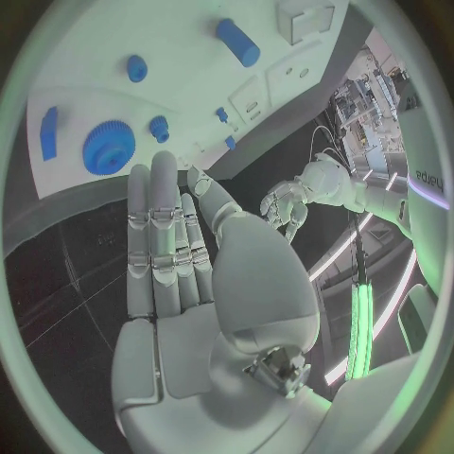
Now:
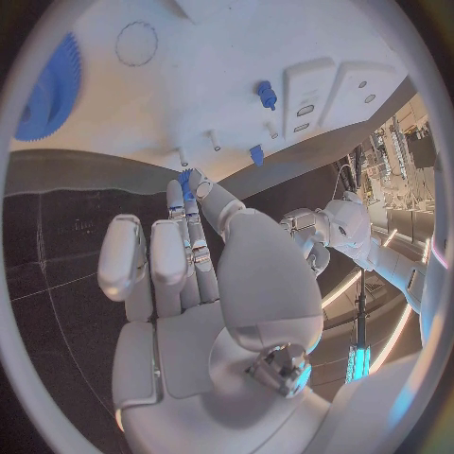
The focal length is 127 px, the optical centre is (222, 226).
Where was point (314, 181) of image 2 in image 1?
[295, 142]
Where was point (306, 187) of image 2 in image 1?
[289, 150]
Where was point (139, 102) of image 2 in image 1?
[158, 144]
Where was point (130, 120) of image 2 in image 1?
[154, 153]
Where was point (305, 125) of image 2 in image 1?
[257, 113]
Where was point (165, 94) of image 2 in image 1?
[170, 136]
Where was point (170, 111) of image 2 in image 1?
[173, 142]
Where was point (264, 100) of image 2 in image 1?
[221, 118]
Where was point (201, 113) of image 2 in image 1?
[189, 137]
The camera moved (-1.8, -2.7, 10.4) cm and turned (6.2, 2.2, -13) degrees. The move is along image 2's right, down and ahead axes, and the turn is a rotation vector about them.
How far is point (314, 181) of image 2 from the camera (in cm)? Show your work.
Match in image 1: (295, 142)
Lens distortion: too large to triangulate
Depth: about 54.8 cm
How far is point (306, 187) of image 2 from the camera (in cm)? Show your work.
Match in image 1: (289, 150)
Lens distortion: too large to triangulate
Depth: about 57.3 cm
